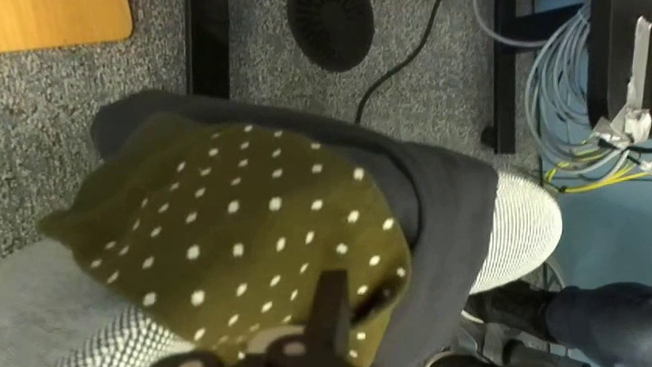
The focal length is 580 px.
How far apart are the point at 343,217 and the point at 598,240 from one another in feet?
5.10

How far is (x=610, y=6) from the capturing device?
35.6 centimetres

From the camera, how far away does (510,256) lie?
368 mm

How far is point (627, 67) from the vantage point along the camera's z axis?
37.2 centimetres

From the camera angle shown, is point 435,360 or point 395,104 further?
point 395,104

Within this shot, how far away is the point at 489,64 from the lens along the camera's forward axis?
158.2cm

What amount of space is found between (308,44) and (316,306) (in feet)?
3.71

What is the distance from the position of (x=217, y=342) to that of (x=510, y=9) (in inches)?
61.76

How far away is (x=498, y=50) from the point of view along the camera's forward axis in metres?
1.59

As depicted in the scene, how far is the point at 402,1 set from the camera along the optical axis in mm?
1384

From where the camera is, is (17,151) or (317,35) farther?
(317,35)

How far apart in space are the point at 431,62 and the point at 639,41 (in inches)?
42.92

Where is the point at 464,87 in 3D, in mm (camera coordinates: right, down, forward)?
(369, -256, 1525)

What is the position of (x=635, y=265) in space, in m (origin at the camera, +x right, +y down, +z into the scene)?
(0.835, 0.220, 1.471)

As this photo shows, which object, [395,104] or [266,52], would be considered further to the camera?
[395,104]

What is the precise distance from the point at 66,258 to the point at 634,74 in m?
0.36

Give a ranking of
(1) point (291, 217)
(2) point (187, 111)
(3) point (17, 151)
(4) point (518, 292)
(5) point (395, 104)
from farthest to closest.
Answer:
(5) point (395, 104)
(4) point (518, 292)
(3) point (17, 151)
(2) point (187, 111)
(1) point (291, 217)

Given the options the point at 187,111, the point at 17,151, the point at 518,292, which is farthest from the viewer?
the point at 518,292

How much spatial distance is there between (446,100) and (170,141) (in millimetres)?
1283

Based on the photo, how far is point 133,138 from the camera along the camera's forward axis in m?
0.30

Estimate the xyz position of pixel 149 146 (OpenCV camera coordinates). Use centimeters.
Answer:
(-8.2, -1.7, 28.7)

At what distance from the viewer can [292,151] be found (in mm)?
224

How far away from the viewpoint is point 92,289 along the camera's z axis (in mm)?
218
